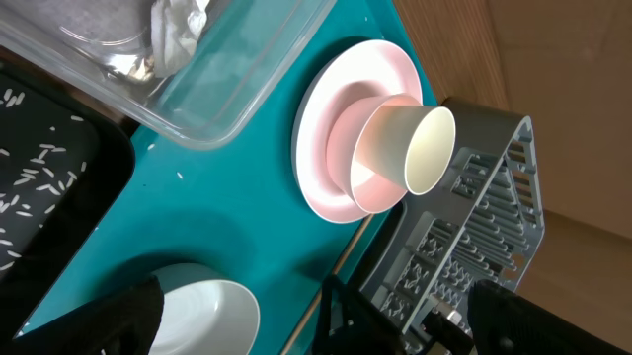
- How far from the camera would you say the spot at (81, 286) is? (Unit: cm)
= 21.4
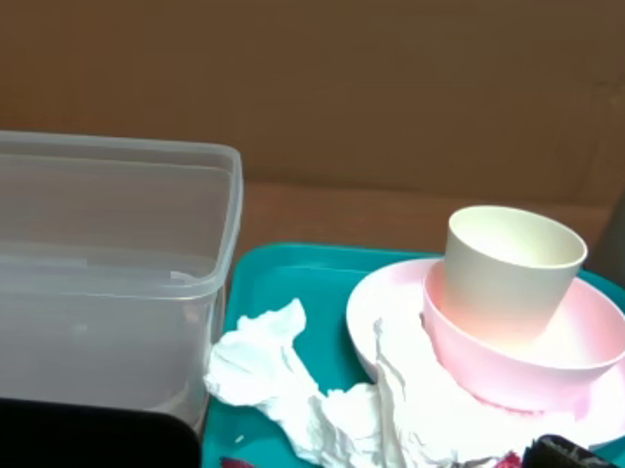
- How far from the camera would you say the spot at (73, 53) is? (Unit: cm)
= 54.6
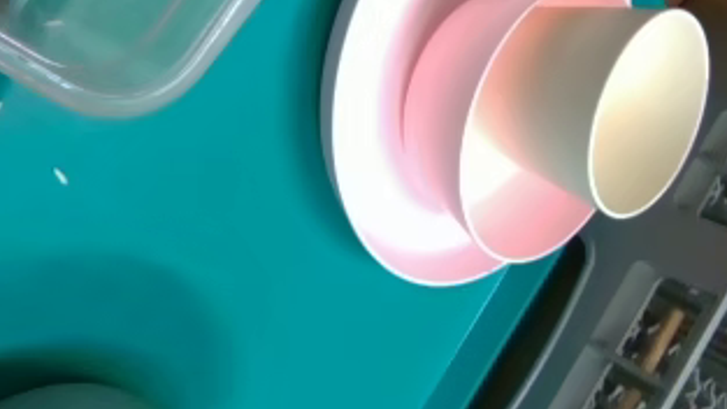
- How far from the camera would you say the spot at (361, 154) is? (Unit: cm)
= 29.7
